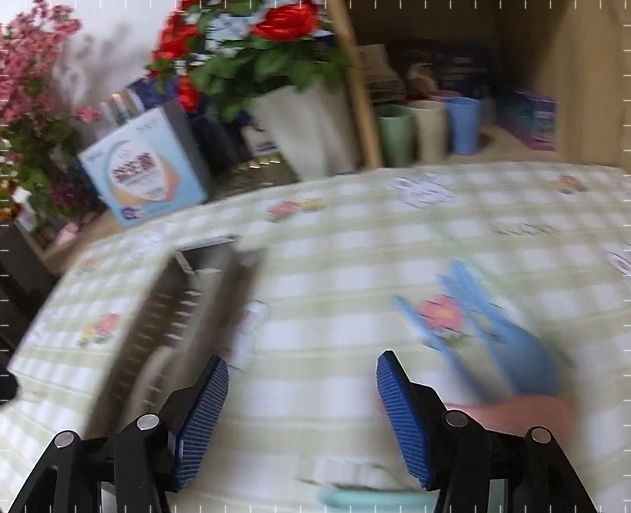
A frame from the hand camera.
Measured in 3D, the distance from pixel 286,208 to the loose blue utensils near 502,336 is 13.1 inches.
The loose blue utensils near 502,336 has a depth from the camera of 7.7 inches.
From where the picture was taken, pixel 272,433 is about 7.5 inches away.
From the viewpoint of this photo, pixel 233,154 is 27.6 inches away.
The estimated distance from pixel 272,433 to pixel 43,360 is 16.8 inches.
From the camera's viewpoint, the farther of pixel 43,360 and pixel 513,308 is pixel 43,360.
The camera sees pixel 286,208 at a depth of 17.3 inches.
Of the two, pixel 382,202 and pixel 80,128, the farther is pixel 80,128.
